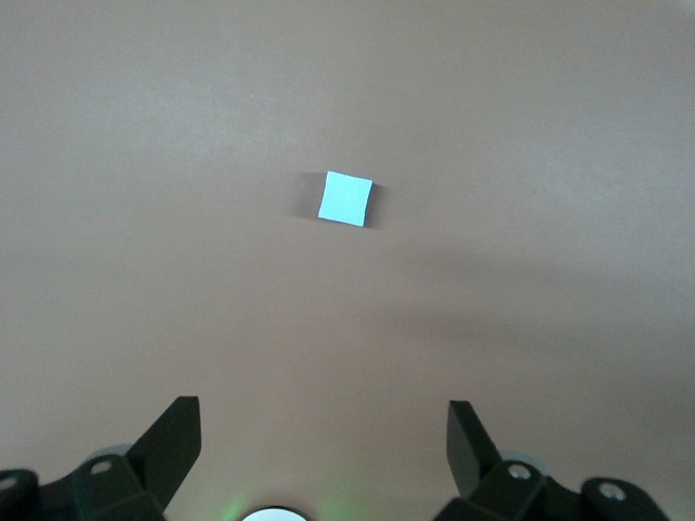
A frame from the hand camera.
how far away is point column 263, row 473 from the camera in this shot
Tell me briefly.
Maybe 66.9 cm.
What depth does the camera see point column 437, row 341 at? Tell me briefly.
Around 63.4 cm.
i need the depth for point column 207, row 269
Tell me briefly.
61.4 cm or so.
How far away does point column 215, row 130 sit from the point where this was shot? Tell me briefly.
Approximately 58.2 cm.
camera to point column 331, row 405 distance pls
Tell me briefly.
Maybe 65.0 cm.
From where this photo was taken, how far away is point column 550, row 103? Tell me briefly.
I'd estimate 57.9 cm.
Please compute the straight-line distance between point column 207, row 269 and point column 215, row 130. Tell me briefly.
Just about 19.7 cm.
What distance is point column 502, row 443 from the camera at? Tell me briefly.
About 65.9 cm from the camera.
